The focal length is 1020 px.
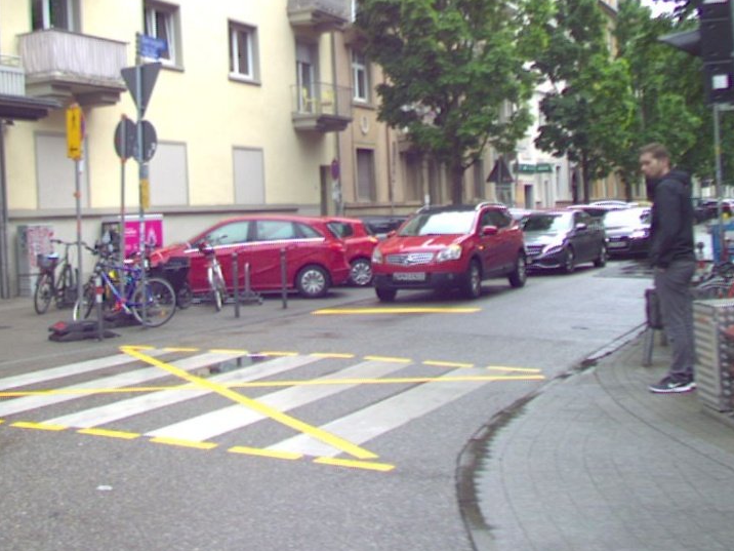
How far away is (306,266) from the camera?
62.2 ft

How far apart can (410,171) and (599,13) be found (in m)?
11.2

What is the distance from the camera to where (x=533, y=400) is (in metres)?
8.47

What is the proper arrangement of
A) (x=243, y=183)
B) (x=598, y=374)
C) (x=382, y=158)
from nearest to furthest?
(x=598, y=374)
(x=243, y=183)
(x=382, y=158)

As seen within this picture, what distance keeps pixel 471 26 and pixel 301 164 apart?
6457mm

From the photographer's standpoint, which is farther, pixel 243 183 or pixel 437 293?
pixel 243 183

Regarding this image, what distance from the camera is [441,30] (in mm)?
27176

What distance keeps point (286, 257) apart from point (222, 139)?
30.2ft

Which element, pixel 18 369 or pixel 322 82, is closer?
pixel 18 369

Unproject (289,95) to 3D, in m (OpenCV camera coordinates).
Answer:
(-2.39, -5.28, 30.72)

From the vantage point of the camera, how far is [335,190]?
33.7m

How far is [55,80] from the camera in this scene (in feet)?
64.6

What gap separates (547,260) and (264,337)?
10922mm

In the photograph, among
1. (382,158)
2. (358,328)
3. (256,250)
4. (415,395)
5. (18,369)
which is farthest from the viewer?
(382,158)

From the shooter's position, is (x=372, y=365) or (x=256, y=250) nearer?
(x=372, y=365)

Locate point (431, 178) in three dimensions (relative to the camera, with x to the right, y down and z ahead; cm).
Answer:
(251, -386, 4216)

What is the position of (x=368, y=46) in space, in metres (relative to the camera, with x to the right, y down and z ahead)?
(0.00, -6.59, 30.26)

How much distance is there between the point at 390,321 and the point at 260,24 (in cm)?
1668

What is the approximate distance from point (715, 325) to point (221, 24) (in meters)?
22.1

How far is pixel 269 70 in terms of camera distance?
97.2ft

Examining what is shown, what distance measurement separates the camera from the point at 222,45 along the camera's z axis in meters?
27.3

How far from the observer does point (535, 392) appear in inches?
353

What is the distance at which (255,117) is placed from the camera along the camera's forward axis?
28.9 meters
